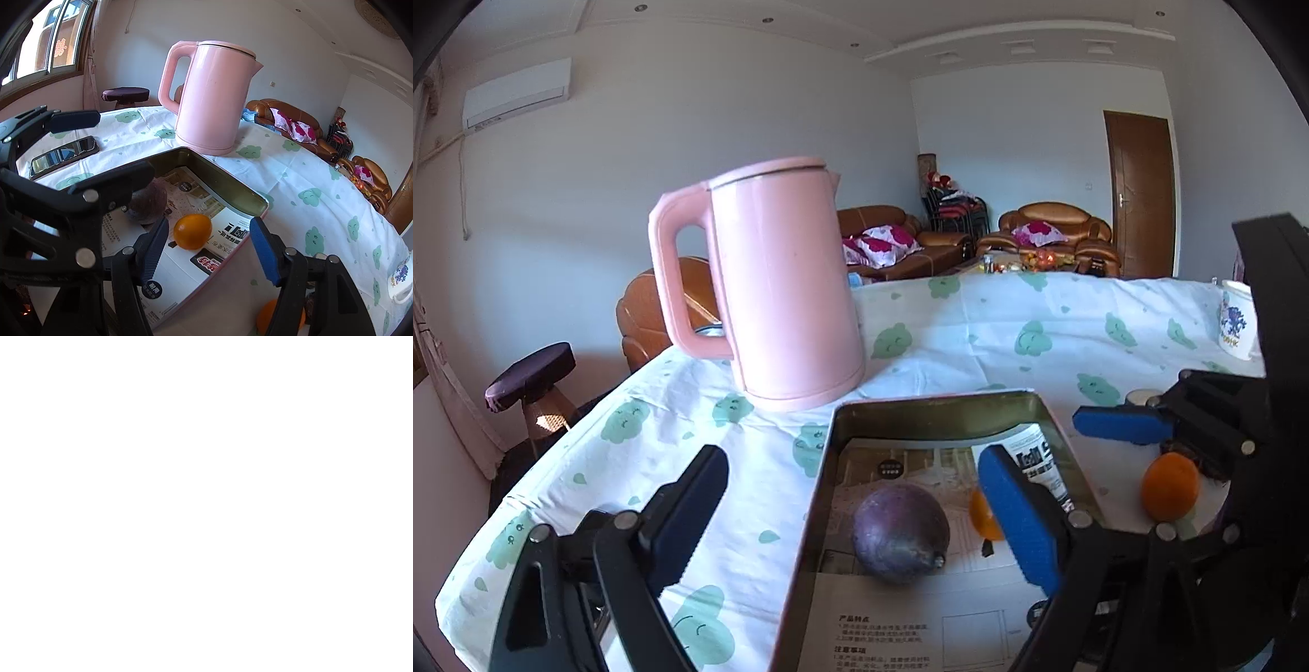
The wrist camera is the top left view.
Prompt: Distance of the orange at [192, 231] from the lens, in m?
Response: Close to 0.137 m.

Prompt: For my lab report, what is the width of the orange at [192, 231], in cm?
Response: Something like 3.7 cm.

